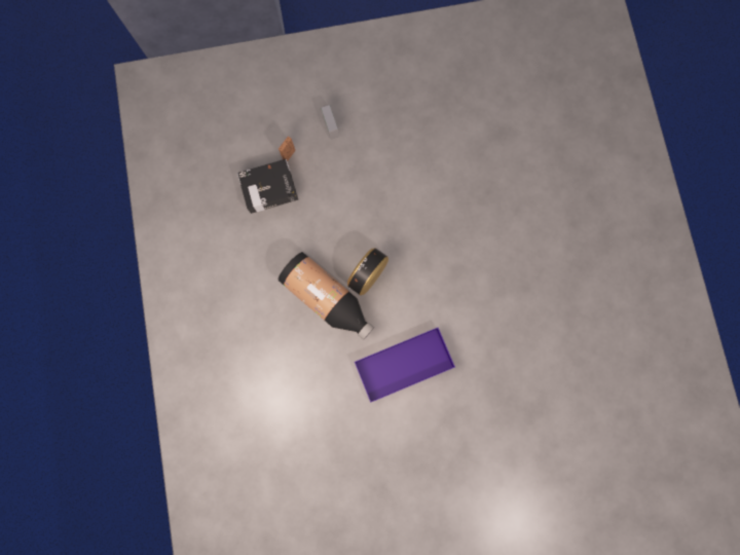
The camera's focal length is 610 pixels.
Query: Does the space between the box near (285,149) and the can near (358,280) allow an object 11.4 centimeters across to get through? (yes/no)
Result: yes
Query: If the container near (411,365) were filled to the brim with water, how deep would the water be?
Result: about 2.6 centimeters
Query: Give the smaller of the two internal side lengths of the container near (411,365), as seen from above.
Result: about 7.3 centimeters
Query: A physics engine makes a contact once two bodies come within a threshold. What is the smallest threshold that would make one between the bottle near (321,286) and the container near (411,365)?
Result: about 2.9 centimeters
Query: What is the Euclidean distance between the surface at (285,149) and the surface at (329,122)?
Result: about 9.9 centimeters
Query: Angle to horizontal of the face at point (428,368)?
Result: about 0°
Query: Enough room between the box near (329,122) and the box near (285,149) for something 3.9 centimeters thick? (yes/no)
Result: yes
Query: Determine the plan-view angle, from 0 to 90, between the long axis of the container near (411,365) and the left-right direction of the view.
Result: about 22°
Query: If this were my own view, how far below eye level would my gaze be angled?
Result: about 80°
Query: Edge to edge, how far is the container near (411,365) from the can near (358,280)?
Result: about 10.2 centimeters
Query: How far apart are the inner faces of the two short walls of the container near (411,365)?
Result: about 15.8 centimeters
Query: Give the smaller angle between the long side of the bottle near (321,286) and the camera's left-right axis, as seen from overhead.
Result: about 41°
